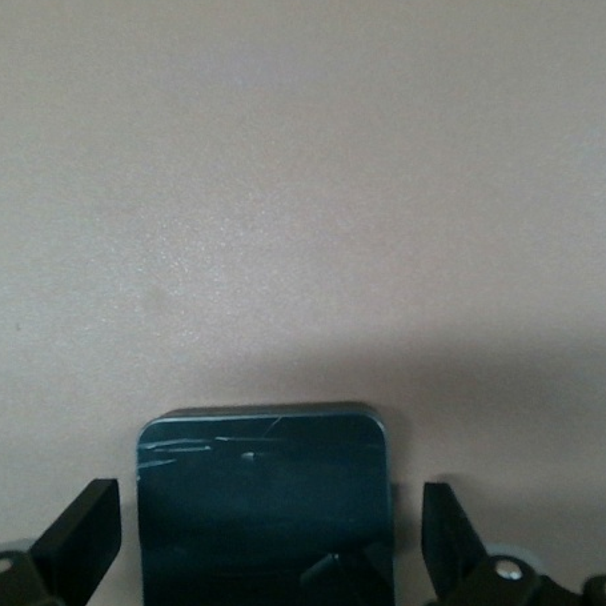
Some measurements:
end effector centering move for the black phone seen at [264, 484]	0.002 m to the left and 0.010 m up
